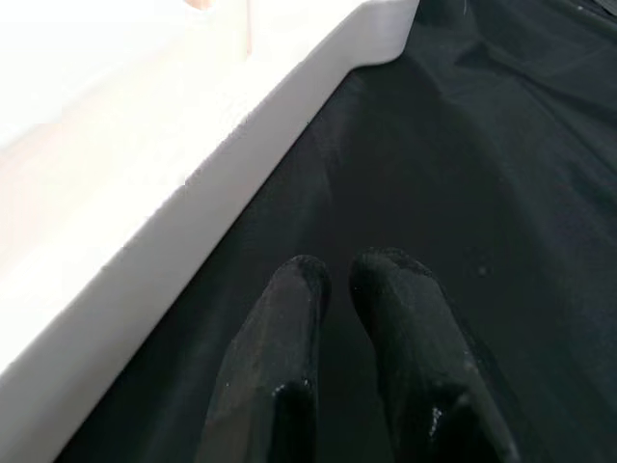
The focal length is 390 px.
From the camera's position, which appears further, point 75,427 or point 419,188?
point 419,188

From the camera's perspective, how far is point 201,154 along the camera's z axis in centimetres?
10.7

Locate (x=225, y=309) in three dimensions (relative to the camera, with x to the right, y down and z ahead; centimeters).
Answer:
(-2.8, 2.7, 12.8)

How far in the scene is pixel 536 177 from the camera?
0.609ft

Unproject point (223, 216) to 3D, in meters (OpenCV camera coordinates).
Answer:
(-0.031, -0.003, 0.139)

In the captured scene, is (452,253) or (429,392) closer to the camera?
(429,392)

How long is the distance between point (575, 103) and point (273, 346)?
0.806 ft

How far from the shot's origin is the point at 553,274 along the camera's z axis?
0.15 meters

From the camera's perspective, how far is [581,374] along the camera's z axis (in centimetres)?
12.7

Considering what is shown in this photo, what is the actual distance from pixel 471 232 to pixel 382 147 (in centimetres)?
6.0

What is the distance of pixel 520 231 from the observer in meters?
0.16

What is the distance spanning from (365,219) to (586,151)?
0.425 feet

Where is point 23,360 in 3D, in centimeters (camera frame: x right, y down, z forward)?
(-5.8, 2.7, 7.9)

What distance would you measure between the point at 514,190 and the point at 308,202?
0.313 ft

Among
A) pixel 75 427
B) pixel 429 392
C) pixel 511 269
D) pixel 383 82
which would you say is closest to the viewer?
pixel 429 392

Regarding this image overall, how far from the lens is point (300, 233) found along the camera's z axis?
150 millimetres

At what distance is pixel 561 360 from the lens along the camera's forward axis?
13.0 centimetres

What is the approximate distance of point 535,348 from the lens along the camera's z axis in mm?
132

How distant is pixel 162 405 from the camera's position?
10.9 cm

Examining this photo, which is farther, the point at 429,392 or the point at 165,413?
the point at 165,413

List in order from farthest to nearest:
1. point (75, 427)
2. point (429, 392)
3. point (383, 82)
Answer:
point (383, 82), point (75, 427), point (429, 392)

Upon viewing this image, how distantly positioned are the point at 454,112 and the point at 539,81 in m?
0.07

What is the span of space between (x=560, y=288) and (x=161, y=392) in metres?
0.14
